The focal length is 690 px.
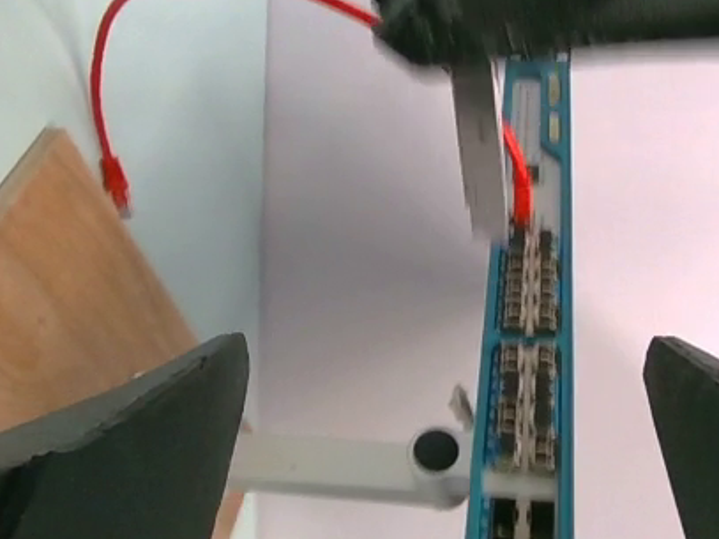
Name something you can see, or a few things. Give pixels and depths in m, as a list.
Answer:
- switch (529, 386): 0.297 m

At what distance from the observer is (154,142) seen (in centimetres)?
53.2

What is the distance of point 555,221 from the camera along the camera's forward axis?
336mm

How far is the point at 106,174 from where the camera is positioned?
0.474 m

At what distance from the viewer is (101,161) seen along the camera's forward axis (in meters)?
0.473

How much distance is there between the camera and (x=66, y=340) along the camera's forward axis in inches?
17.38

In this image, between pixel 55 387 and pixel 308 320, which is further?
pixel 308 320

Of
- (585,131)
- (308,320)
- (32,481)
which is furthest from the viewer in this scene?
(308,320)

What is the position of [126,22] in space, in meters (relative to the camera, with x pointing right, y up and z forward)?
(-0.159, 0.171, 0.488)

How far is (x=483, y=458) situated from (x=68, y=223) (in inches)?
11.39

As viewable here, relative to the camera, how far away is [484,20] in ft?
0.369

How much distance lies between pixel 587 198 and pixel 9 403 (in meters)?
0.496

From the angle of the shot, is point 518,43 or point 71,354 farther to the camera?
point 71,354

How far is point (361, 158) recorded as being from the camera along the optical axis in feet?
2.261

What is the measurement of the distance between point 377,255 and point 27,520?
631 millimetres

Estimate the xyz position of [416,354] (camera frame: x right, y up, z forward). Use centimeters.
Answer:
(6.0, -8.7, 71.8)

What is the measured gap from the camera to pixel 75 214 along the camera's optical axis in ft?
1.450

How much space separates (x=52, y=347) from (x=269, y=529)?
509 mm
